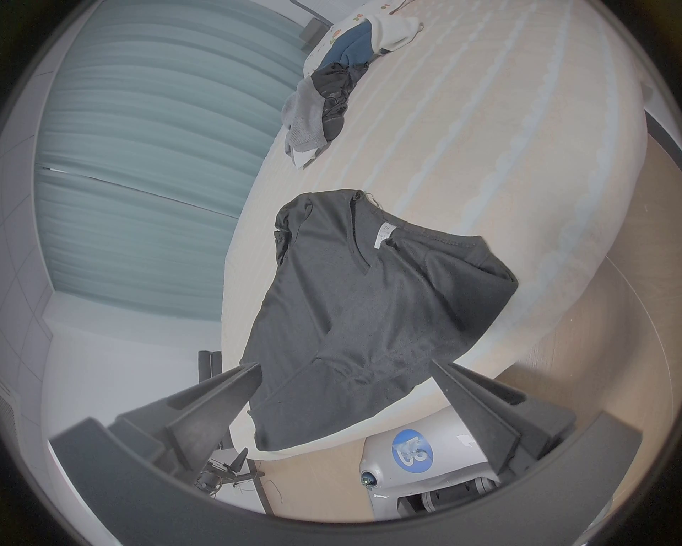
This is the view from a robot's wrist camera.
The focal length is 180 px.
- which is deeper the spot at pixel column 182, row 317 or the spot at pixel column 455, row 384
- The spot at pixel column 182, row 317
- Any idea how far the spot at pixel column 428, row 126 is from the spot at pixel column 178, row 321? Roughly is fine.
- 318 cm
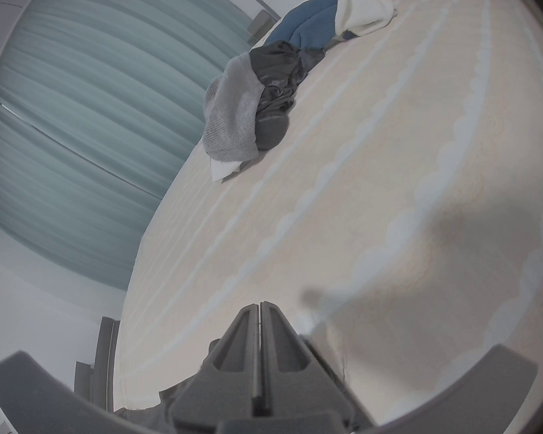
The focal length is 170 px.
- which is deeper the spot at pixel column 124, row 260 or the spot at pixel column 226, row 139
- The spot at pixel column 124, row 260
- Any idea how far the spot at pixel column 233, row 100 is from the spot at pixel column 309, row 284? Roughly is fine.
- 25 cm
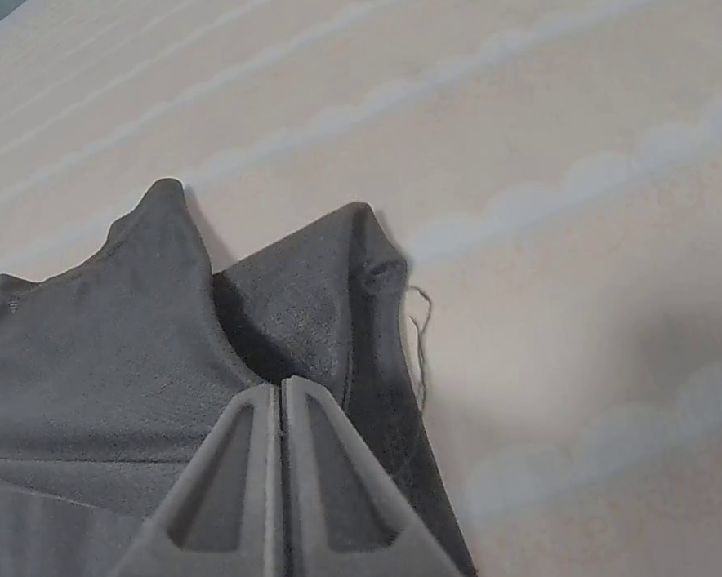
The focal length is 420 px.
- which is deeper the spot at pixel column 485, row 321 or the spot at pixel column 172, row 289
- The spot at pixel column 172, row 289
- Any idea how far the spot at pixel column 485, row 321 is from the spot at pixel column 172, row 289? Roughly is fine.
- 11 cm
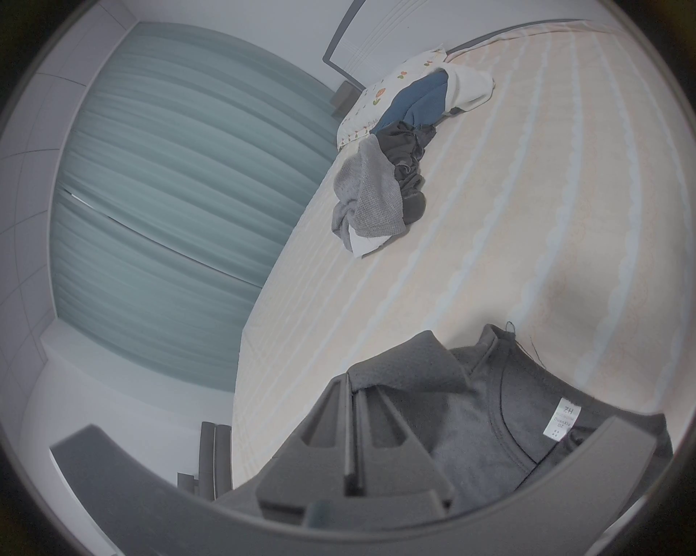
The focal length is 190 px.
- which is deeper the spot at pixel column 321, row 340 or the spot at pixel column 278, row 179
- The spot at pixel column 278, row 179
- Any idea how far the spot at pixel column 321, row 340 is from the spot at pixel column 372, row 236? Roughly is fine.
- 23 cm
